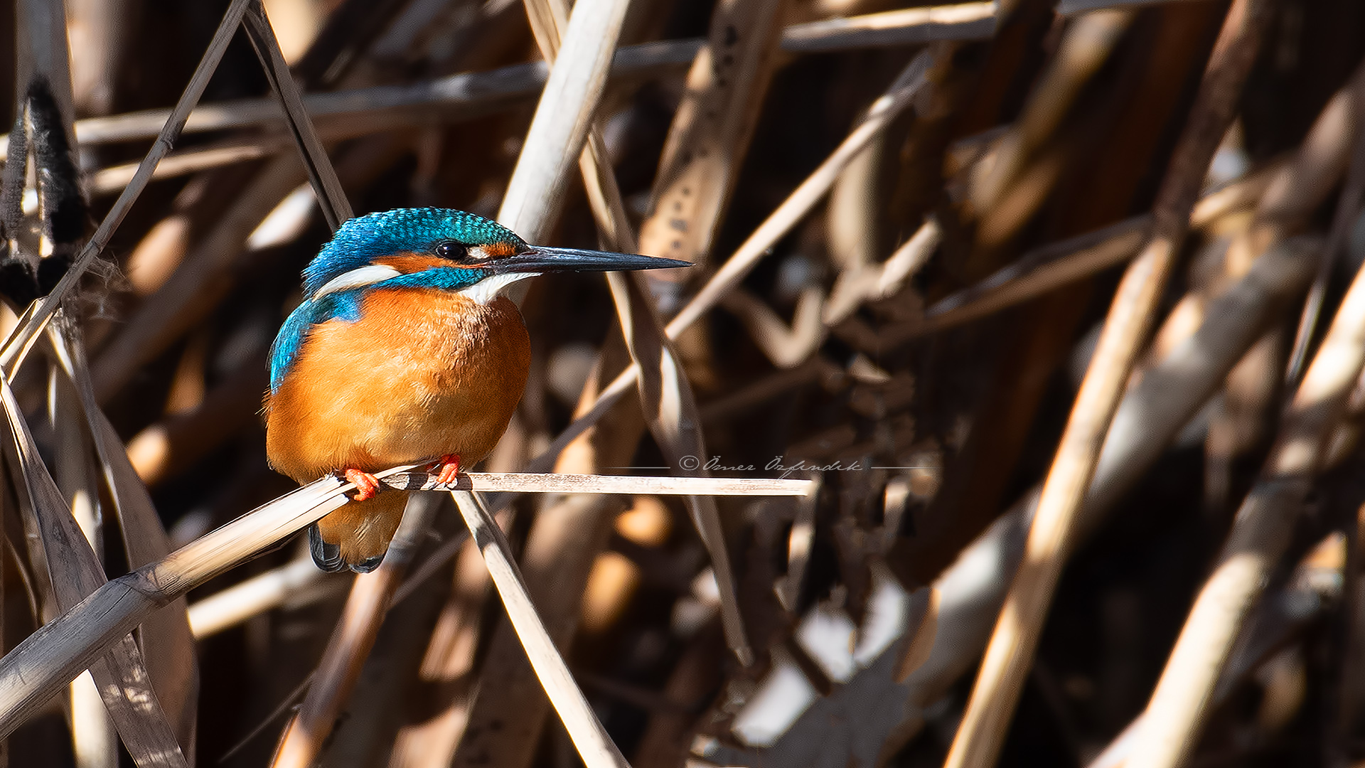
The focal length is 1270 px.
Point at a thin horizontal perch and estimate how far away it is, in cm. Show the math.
Position in the image: (599, 484)
Endpoints: (382, 480), (812, 484)
Apparent size = √((812 − 382)² + (484 − 480)²) = 430 px
True size ≈ 8.1 cm
Depth = focal length × true size / apparent size = 1270 × 8.1 / 430 = 23.9 cm
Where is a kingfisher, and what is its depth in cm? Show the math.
Position in the image: (404, 360)
Endpoints: (310, 548), (498, 225)
Apparent size = √((498 − 310)² + (548 − 225)²) = 374 px
True size ≈ 8.1 cm
Depth = focal length × true size / apparent size = 1270 × 8.1 / 374 = 27.5 cm
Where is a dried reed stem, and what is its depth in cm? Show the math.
Position in the image: (354, 641)
Endpoints: (288, 767), (427, 496)
Apparent size = √((427 − 288)² + (767 − 496)²) = 305 px
True size ≈ 7.5 cm
Depth = focal length × true size / apparent size = 1270 × 7.5 / 305 = 31.2 cm
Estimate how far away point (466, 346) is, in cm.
27.4
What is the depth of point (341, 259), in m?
0.27
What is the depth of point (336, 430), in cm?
27.5
